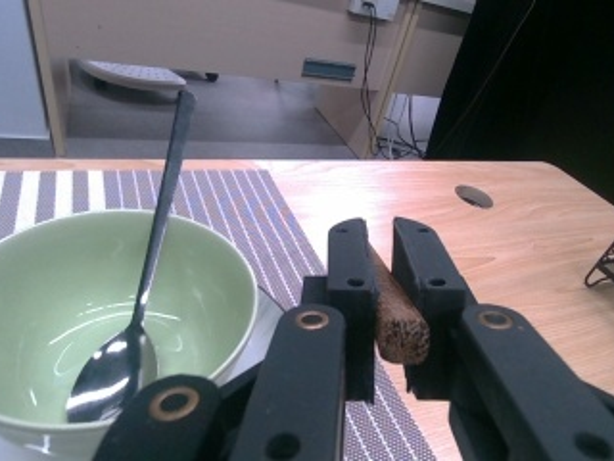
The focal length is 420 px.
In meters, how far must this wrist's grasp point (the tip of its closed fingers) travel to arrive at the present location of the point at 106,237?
0.164

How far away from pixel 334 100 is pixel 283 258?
6.092ft

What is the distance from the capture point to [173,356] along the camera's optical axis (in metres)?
0.229

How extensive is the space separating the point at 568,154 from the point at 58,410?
5.137 ft

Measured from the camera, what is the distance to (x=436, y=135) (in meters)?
1.561

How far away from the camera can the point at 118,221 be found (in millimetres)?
225

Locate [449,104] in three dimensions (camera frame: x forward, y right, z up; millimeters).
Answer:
(1485, 524, 460)

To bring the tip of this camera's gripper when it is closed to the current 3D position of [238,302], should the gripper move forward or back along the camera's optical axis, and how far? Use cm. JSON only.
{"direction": "forward", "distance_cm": 9.8}

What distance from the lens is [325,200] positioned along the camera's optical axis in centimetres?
41.6

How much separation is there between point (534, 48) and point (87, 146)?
5.086ft

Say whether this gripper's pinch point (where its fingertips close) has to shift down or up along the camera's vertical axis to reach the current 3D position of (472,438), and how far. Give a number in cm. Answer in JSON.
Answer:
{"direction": "down", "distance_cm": 2.7}

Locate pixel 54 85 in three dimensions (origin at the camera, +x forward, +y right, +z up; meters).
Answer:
(1.276, -0.742, 0.428)

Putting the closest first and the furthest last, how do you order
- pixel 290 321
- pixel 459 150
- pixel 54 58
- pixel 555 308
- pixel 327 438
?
1. pixel 327 438
2. pixel 290 321
3. pixel 555 308
4. pixel 54 58
5. pixel 459 150

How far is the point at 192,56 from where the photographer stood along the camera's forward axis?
53.47 inches

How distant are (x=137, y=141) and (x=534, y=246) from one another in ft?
4.822

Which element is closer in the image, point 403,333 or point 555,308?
point 403,333

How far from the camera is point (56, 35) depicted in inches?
47.65

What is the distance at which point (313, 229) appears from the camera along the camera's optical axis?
374mm

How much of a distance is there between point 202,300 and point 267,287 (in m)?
0.076

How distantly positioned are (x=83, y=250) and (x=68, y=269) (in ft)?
0.038

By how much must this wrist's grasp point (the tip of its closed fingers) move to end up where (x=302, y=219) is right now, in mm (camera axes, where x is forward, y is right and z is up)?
(270, -21, 17)

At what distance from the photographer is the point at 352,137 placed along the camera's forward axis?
1919 millimetres

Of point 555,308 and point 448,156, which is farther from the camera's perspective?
point 448,156

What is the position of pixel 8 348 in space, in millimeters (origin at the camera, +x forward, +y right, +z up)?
(191, -130, -52)

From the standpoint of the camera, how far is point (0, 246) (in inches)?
7.44

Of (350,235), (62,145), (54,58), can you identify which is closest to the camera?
(350,235)
